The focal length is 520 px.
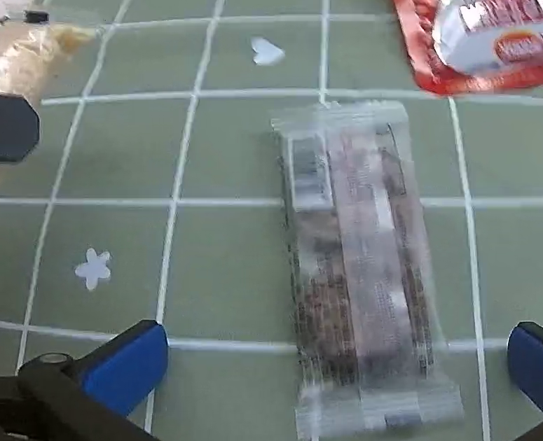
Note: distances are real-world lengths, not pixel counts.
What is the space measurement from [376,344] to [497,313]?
39 millimetres

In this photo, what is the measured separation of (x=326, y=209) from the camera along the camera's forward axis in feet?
0.56

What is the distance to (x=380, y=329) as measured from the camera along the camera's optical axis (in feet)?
0.49

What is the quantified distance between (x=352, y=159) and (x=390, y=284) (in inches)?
1.82

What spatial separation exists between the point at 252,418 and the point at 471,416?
0.208 feet

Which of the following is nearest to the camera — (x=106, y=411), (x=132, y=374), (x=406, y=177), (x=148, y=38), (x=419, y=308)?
(x=106, y=411)

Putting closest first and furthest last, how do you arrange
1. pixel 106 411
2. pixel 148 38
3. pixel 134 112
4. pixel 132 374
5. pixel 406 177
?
pixel 106 411 → pixel 132 374 → pixel 406 177 → pixel 134 112 → pixel 148 38

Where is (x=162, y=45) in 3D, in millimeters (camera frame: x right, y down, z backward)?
(-49, -76, -218)

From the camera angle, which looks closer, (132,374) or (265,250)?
(132,374)

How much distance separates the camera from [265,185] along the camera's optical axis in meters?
0.18

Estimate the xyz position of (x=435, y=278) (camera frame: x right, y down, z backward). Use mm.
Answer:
(50, 18, -156)

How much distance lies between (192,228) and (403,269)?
0.07 meters

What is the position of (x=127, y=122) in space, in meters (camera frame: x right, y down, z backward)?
(-0.057, -0.038, -0.198)

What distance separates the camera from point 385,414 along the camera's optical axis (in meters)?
0.14

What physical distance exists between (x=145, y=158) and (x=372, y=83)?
9.1 cm

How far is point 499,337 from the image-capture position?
145mm

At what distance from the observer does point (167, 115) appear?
19.7cm

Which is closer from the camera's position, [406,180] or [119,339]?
[119,339]

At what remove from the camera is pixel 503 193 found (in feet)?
0.55

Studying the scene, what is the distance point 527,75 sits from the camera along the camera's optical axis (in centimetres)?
18.9

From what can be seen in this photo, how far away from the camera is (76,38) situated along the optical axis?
6.24 inches

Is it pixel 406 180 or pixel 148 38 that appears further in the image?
pixel 148 38

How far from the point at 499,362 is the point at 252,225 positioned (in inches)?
3.52
